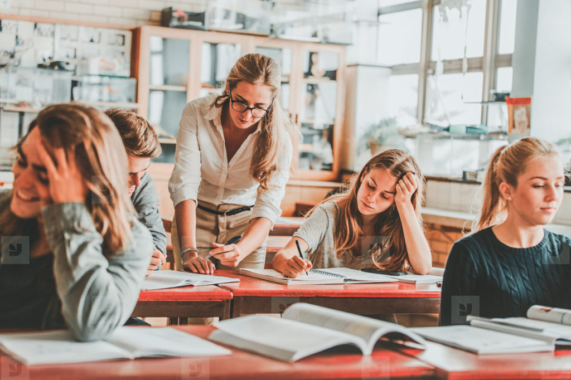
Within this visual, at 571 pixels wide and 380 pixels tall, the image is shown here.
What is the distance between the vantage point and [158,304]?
5.71 feet

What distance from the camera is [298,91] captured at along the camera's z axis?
19.1ft

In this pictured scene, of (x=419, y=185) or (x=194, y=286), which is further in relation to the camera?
(x=419, y=185)

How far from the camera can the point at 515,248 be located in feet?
5.91

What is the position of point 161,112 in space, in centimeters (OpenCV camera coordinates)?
(-104, -65, 546)

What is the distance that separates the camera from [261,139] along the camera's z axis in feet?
7.93

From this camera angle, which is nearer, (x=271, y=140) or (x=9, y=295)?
(x=9, y=295)

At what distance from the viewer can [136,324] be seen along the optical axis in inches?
68.2

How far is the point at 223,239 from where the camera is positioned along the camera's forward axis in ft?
8.24

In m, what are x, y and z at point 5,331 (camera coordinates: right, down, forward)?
(-0.53, 0.27, 1.22)

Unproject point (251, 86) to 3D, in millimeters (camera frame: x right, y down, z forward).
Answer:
(-117, -354, 2199)

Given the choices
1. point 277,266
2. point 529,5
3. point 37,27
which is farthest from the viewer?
point 37,27

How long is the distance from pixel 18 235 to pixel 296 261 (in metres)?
0.98

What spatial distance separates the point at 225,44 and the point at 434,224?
8.02 feet

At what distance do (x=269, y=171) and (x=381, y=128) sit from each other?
345cm

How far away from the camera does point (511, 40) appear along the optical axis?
4.64 meters

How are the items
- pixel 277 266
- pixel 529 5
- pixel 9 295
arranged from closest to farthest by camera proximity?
pixel 9 295
pixel 277 266
pixel 529 5

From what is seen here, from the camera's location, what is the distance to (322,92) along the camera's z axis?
5957 mm

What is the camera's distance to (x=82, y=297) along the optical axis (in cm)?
113

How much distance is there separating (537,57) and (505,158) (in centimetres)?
246

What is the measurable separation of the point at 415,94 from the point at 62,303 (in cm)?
491

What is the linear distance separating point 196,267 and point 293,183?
354 centimetres

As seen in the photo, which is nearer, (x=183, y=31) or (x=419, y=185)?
(x=419, y=185)
